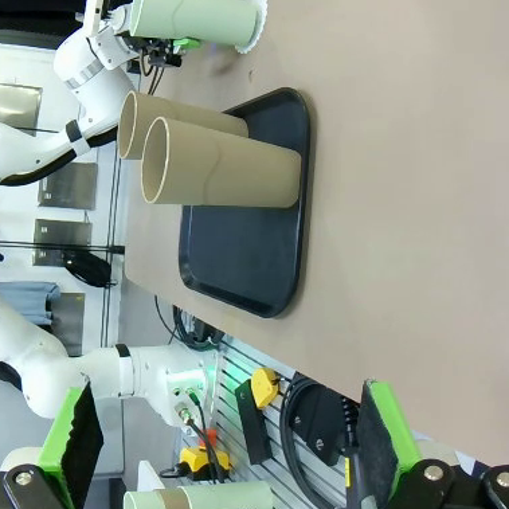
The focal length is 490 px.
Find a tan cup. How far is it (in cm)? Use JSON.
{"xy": [194, 165], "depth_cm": 44.4}
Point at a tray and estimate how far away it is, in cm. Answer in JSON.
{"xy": [241, 253], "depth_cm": 63.3}
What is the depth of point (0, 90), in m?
3.894
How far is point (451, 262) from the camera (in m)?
0.335
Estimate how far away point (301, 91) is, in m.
0.523
